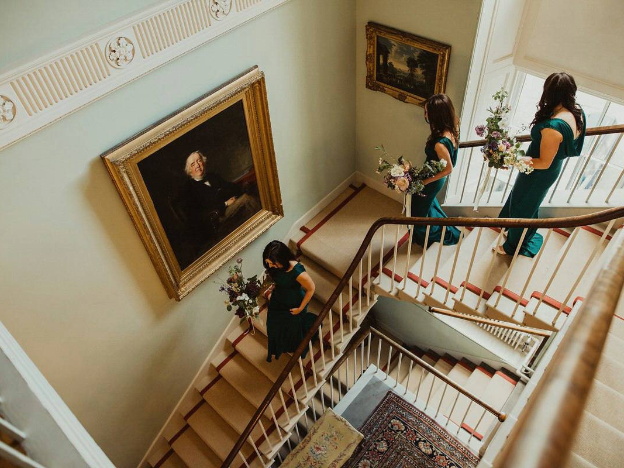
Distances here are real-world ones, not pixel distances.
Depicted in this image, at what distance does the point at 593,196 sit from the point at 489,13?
1.99 m

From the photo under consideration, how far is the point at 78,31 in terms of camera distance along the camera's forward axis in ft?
8.90

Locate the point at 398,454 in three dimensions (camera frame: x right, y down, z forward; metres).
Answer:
(0.99, 2.53, 5.31)

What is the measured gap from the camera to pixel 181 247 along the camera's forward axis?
13.4ft

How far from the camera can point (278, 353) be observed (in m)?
4.85

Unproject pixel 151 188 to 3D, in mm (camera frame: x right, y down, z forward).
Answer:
(-1214, -343, 3529)

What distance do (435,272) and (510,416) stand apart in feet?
5.96

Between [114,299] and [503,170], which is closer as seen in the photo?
[114,299]

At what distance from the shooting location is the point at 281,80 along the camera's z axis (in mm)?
4238

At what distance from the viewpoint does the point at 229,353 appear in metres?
5.35

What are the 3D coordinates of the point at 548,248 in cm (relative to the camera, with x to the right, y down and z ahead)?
(227, 14, 442)

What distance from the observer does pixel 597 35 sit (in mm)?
3712

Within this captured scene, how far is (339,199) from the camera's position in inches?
230

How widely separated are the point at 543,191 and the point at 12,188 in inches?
151

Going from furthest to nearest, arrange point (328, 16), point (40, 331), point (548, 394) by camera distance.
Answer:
1. point (328, 16)
2. point (40, 331)
3. point (548, 394)

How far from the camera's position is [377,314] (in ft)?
23.2

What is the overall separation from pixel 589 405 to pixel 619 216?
105 centimetres

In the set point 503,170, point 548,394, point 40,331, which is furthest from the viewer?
point 503,170

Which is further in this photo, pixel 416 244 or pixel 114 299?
pixel 416 244

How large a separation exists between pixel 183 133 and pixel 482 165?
9.78 ft

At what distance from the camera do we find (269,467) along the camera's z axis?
191 inches

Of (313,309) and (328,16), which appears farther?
(313,309)

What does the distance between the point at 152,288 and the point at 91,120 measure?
1.63 m
